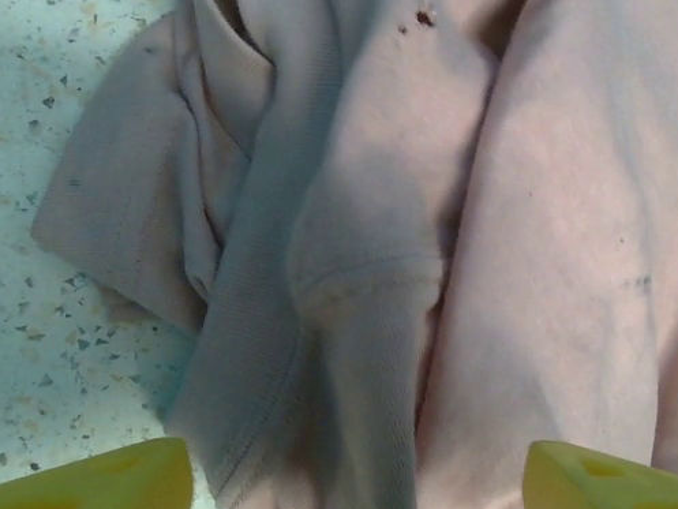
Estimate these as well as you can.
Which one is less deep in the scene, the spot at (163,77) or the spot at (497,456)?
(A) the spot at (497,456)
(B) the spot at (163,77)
(A) the spot at (497,456)
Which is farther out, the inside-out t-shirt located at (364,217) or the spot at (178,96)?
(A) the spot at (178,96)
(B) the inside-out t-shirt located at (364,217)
(A) the spot at (178,96)
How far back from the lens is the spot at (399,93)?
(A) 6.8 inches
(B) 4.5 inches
(B) 4.5 inches
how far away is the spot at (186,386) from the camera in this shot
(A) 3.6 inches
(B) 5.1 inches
(B) 5.1 inches
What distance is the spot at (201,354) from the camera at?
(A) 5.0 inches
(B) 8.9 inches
(A) 5.0 inches
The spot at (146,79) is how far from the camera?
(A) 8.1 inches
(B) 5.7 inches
(B) 5.7 inches
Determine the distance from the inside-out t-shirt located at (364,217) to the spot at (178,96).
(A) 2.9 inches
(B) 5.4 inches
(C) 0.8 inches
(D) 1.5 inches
(A) 2.9 inches
